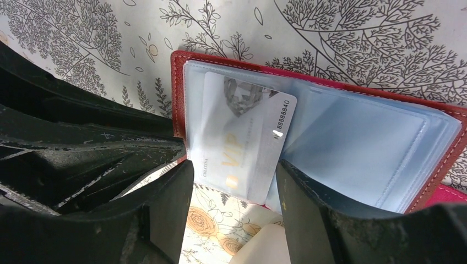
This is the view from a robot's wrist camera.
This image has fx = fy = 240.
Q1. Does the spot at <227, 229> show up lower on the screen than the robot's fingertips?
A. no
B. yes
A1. B. yes

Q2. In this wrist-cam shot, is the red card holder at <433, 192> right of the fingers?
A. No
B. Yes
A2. B. Yes

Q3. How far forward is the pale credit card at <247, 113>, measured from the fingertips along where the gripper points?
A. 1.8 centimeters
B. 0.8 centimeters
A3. A. 1.8 centimeters

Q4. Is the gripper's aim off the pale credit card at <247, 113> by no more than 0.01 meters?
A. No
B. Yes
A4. A. No

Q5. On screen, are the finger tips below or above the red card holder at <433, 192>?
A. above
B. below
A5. A. above

